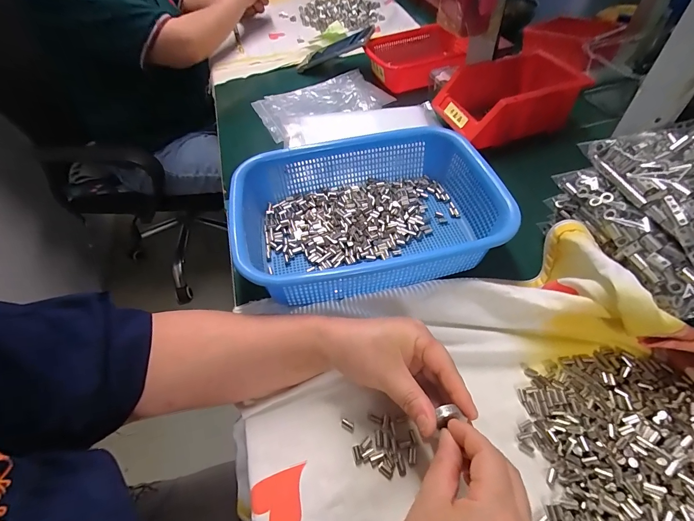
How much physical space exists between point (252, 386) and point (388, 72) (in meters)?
0.586

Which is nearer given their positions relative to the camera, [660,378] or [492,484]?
[492,484]

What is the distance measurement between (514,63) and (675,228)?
390 mm

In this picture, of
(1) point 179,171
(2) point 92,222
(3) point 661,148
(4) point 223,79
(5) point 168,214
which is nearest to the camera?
(3) point 661,148

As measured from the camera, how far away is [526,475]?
0.268m

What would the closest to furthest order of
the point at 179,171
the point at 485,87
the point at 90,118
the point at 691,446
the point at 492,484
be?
the point at 492,484 → the point at 691,446 → the point at 485,87 → the point at 179,171 → the point at 90,118

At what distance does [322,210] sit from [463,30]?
33.0cm

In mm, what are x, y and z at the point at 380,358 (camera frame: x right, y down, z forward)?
(26, 76, 265)

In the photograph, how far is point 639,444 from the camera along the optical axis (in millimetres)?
265

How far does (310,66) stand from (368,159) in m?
0.412

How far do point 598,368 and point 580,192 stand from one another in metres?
0.165

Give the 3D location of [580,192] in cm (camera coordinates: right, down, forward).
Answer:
(22.5, -6.5, 32.9)

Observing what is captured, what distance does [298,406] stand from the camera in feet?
1.011

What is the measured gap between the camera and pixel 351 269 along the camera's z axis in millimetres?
306

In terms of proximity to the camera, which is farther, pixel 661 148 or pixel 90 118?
pixel 90 118

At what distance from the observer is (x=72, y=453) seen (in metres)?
0.226

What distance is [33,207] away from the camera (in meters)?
1.025

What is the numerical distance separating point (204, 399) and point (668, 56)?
1.616 ft

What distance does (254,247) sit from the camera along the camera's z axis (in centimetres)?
43.4

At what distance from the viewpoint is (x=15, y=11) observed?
804mm

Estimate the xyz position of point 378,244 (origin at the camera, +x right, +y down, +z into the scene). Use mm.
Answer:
(38, -19, 410)

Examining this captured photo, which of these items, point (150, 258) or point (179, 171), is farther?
point (150, 258)

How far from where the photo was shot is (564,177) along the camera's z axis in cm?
34.7
